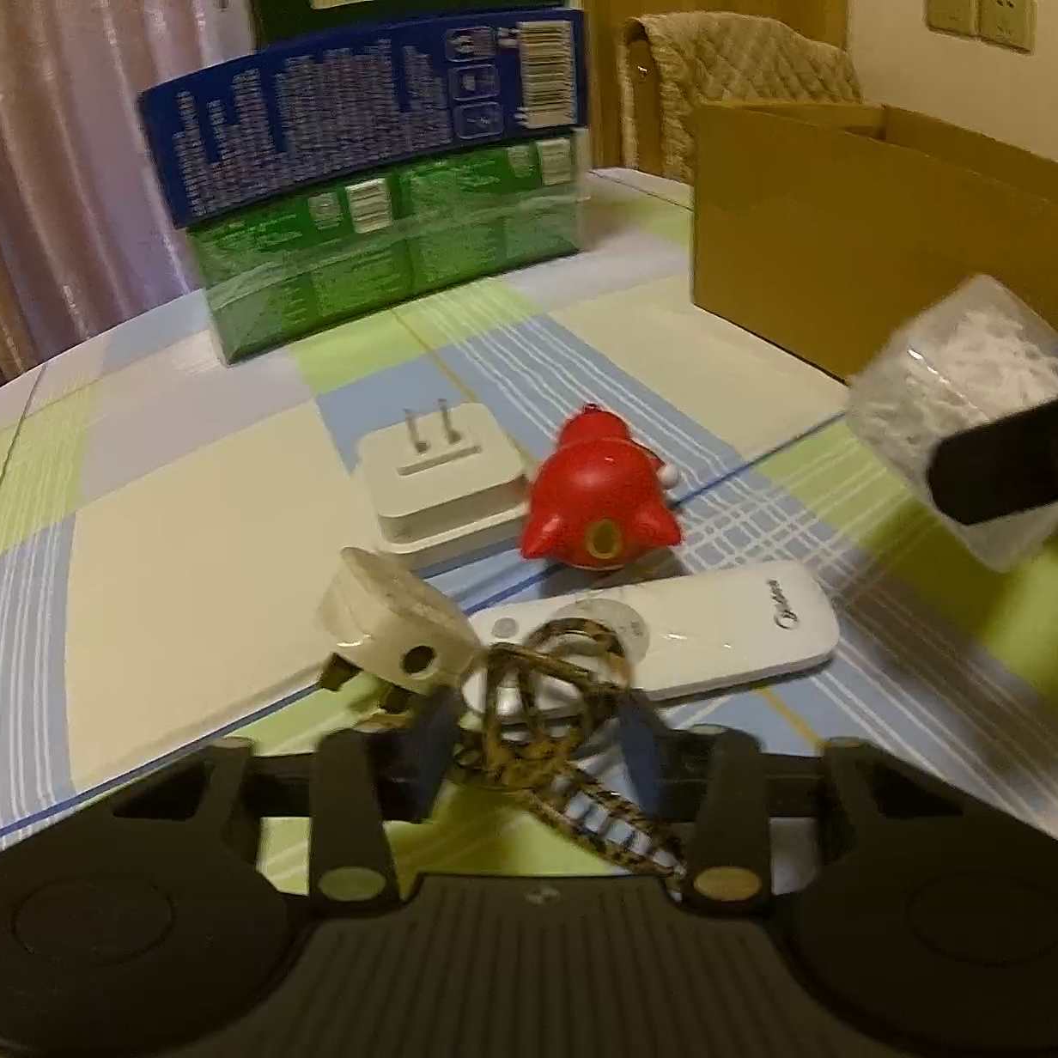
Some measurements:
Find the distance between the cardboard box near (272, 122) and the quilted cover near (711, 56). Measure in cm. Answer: 52.9
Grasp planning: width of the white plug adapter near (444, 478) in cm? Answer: 5.5
